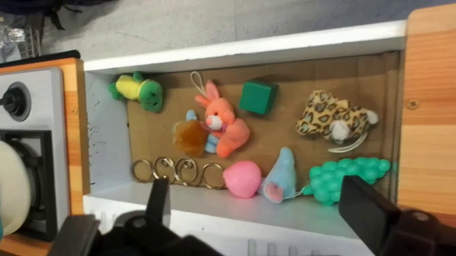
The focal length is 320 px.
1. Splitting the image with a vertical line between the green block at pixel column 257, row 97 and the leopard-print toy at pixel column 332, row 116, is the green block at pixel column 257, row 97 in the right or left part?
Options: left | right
left
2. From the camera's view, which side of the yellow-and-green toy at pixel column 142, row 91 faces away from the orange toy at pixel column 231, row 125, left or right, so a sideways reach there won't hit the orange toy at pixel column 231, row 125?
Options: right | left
left
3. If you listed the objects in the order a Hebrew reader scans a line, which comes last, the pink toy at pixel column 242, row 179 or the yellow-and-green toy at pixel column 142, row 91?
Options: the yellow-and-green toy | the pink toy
the yellow-and-green toy
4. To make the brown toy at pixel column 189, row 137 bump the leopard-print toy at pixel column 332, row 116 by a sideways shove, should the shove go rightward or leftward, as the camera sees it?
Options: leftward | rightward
rightward
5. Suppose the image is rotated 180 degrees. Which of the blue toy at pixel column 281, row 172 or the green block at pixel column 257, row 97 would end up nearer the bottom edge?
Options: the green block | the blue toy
the green block
